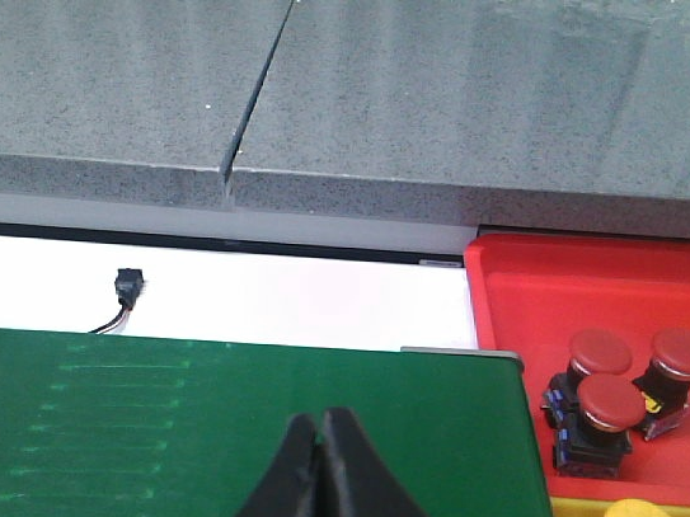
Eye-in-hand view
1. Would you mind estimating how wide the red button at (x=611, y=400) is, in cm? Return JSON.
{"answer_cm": 3.5}
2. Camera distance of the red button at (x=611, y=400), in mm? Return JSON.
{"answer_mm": 368}
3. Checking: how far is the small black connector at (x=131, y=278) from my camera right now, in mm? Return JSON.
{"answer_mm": 537}
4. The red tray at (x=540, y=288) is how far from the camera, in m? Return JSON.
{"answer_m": 0.554}
